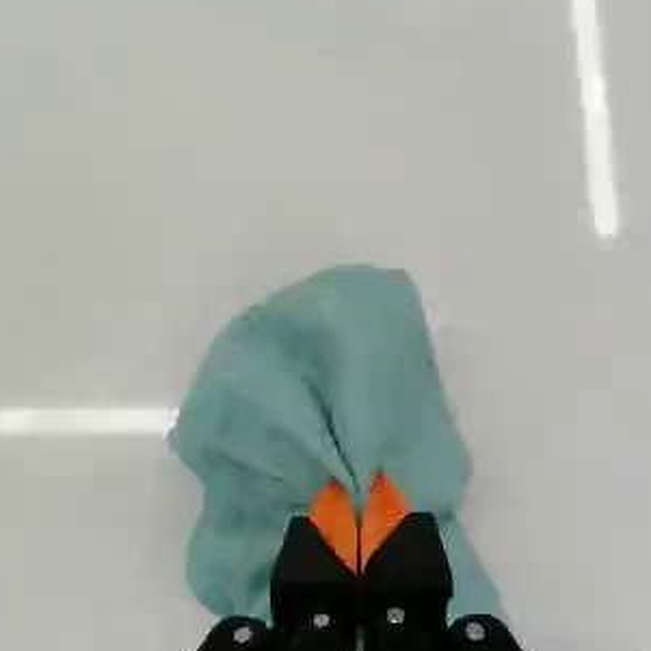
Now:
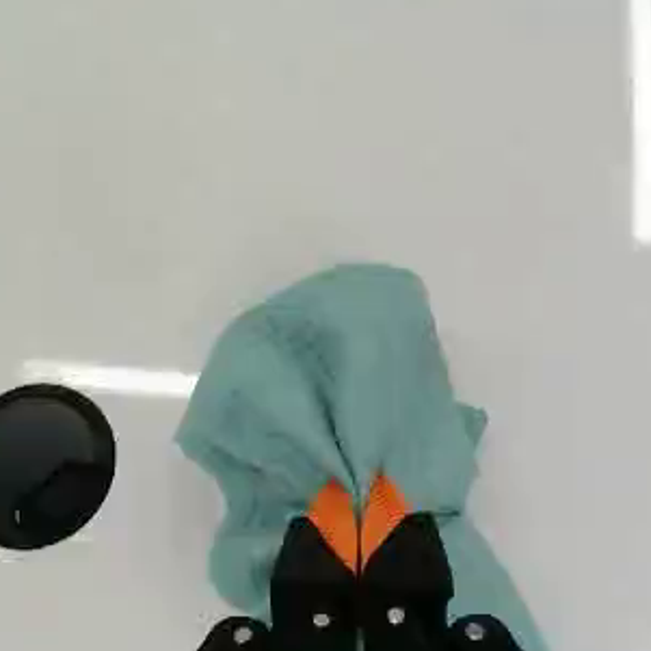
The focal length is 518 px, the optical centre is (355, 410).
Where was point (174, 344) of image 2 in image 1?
[41, 462]
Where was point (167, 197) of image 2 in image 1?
[28, 306]
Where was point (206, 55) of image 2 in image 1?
[63, 152]
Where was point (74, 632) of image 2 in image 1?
out of view
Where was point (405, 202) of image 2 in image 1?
[272, 290]
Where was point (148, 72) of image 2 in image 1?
[4, 175]
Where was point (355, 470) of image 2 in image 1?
moved
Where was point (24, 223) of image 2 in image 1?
out of view
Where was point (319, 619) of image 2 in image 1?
on the gripper
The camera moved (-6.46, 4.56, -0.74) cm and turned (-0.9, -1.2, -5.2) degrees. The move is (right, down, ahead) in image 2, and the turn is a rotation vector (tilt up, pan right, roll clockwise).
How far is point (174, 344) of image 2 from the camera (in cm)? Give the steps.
Same point in image 1: (41, 462)
Lens distortion: small
With the camera's turn undone = (41, 462) rotated by (0.9, 1.2, 5.2) degrees = (53, 425)
Parallax in x = 53 - 174 = -121 px
Pixels from centre = 53 - 355 = -302 px
Depth = (focal length * move right - pixels from centre * move ahead) / parallax = (518 * (-6.46) - (-302) * (-0.74)) / (-121) = (-3346.28 - 223.48) / (-121) = -3569.76 / (-121) = 29.5 cm
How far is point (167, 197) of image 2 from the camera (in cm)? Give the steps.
Same point in image 1: (28, 306)
Lens distortion: small
With the camera's turn undone = (28, 306) rotated by (0.9, 1.2, 5.2) degrees = (53, 270)
Parallax in x = 53 - 167 = -114 px
Pixels from centre = 53 - 355 = -302 px
Depth = (focal length * move right - pixels from centre * move ahead) / parallax = (518 * (-6.46) - (-302) * (-0.74)) / (-114) = (-3346.28 - 223.48) / (-114) = -3569.76 / (-114) = 31.3 cm
